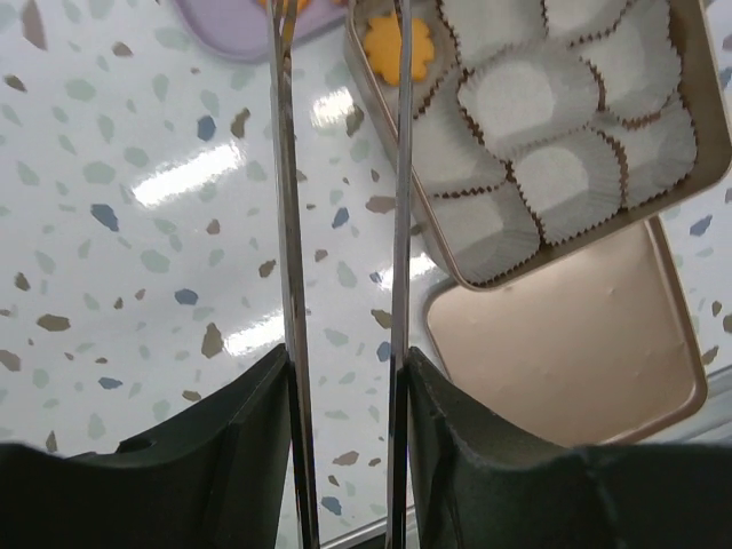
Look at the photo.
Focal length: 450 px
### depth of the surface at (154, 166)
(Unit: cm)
approximately 28.8 centimeters

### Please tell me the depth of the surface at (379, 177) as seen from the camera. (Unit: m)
approximately 0.303 meters

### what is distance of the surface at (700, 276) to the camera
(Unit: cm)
approximately 34.2 centimeters

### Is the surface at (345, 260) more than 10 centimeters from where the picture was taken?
yes

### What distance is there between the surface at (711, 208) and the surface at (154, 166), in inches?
approximately 15.7 inches

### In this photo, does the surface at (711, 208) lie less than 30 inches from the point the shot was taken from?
yes

